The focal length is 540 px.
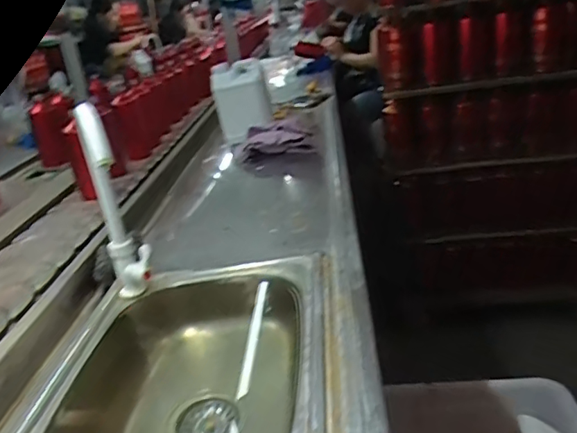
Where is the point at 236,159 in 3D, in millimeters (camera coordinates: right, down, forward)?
(-147, -161, 1516)

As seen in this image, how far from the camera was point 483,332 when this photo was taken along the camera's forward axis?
5.258 feet

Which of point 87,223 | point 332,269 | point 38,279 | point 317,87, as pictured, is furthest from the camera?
point 317,87

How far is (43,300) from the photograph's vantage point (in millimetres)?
837

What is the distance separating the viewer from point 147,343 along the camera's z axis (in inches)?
32.94

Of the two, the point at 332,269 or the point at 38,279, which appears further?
the point at 38,279

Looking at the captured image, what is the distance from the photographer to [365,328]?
0.652 meters

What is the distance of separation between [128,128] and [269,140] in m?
0.530

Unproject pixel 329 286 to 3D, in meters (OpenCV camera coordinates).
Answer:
(0.058, 0.098, 0.762)

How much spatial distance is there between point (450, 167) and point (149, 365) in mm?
1103

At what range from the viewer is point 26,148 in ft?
7.733

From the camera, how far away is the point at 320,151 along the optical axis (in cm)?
133.8

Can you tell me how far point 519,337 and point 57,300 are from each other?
1.274 metres

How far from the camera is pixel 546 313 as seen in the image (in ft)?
4.946

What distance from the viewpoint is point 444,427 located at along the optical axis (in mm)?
1172

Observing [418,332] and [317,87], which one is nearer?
[418,332]

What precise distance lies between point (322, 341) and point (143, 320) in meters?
0.330

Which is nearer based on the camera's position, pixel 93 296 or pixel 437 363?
pixel 93 296

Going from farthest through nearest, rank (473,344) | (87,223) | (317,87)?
(317,87)
(473,344)
(87,223)

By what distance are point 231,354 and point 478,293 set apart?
101.6 centimetres

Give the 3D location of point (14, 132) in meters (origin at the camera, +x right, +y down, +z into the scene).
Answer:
(-1.176, -0.362, 2.317)

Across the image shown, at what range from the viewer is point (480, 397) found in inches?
44.79

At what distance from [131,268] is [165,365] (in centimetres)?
15.5
